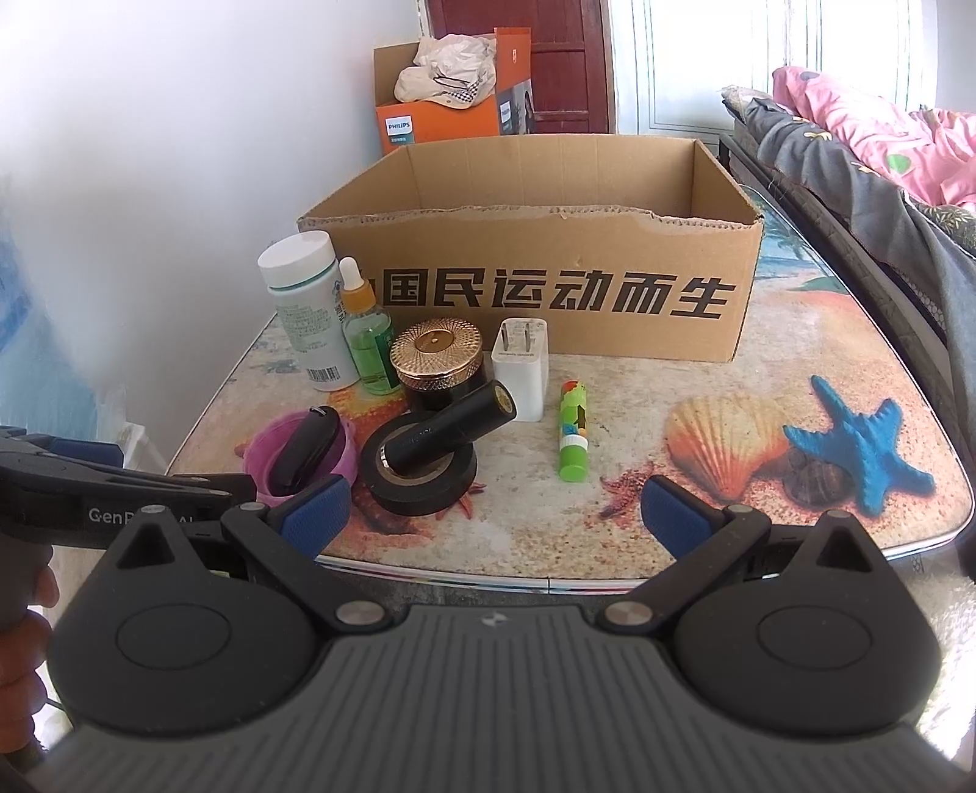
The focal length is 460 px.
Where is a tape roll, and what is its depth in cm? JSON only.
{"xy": [432, 488], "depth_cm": 23.2}
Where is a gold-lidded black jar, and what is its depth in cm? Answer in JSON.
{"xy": [438, 362], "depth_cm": 26.3}
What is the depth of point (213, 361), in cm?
92.3
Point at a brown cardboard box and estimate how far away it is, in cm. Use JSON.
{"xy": [625, 240], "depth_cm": 25.1}
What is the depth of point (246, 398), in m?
0.330
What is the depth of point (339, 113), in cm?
124.9
